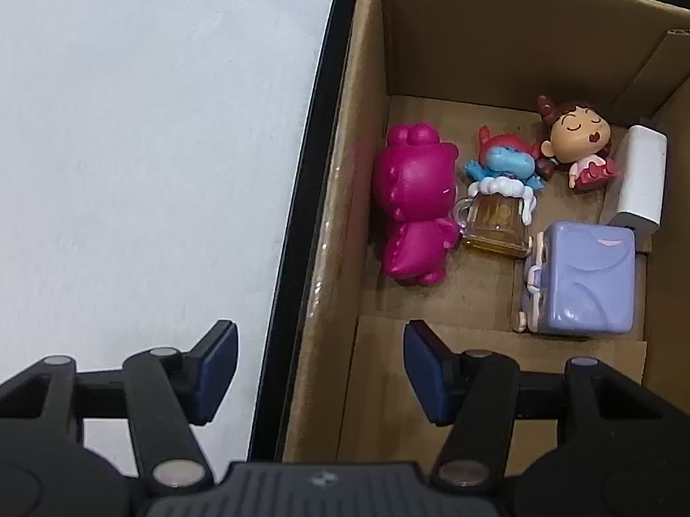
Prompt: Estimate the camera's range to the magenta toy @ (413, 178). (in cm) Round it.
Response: about 19 centimetres

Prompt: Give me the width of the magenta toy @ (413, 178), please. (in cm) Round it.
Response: about 3 centimetres

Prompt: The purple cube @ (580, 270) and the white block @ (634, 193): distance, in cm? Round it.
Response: about 4 centimetres

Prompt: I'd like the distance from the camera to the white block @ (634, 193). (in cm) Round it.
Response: about 17 centimetres

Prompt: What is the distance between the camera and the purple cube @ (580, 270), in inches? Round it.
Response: about 7 inches

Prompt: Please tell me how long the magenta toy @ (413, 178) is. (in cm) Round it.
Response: about 6 centimetres

